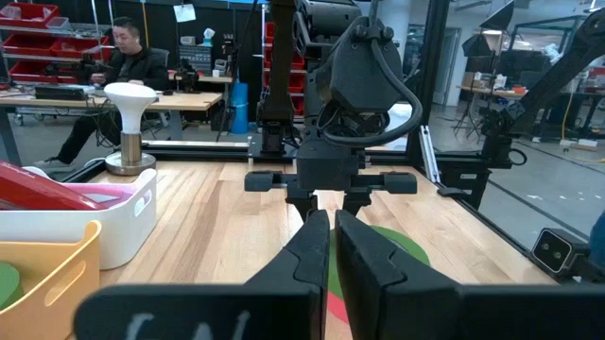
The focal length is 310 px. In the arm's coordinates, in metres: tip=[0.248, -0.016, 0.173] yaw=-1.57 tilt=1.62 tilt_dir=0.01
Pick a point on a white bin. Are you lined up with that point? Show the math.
White bin: pixel (32, 226)
Going straight down, the gripper lands: below the picture
Error right in the picture: about -0.292 m
Error up in the picture: about 0.186 m
Picture right, in the arm's axes = (cos(yaw), sin(yaw)) = (cos(-1.57), sin(-1.57)) = (0.001, -1.000)
Picture up, in the arm's axes = (-sin(yaw), cos(yaw)) = (1.000, 0.001)
Move = error right * picture right + error up * picture up = -0.292 * (0.001, -1.000) + 0.186 * (1.000, 0.001) = (0.186, 0.292) m
New position = tip + move = (0.248, -0.016) + (0.186, 0.292) = (0.434, 0.276) m
Length of the move = sqrt(0.186^2 + 0.292^2) = 0.346 m
Lined up (within 0.02 m)? 0.346 >= 0.02, so no
